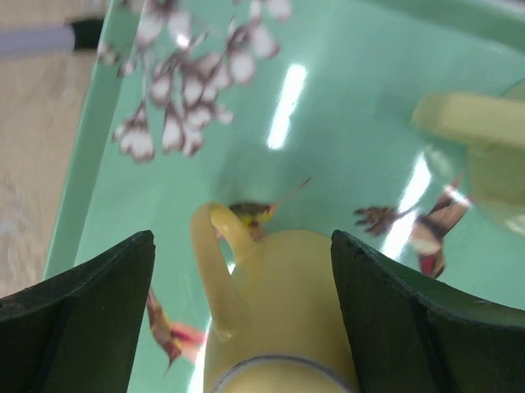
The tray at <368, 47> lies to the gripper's right.
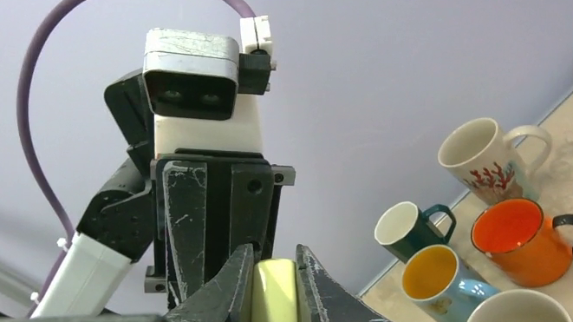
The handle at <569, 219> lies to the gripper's right.
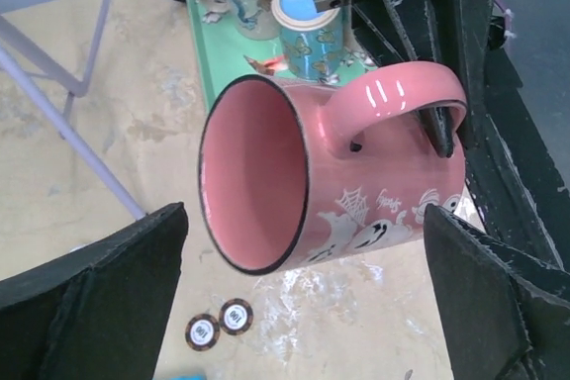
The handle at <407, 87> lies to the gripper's right.
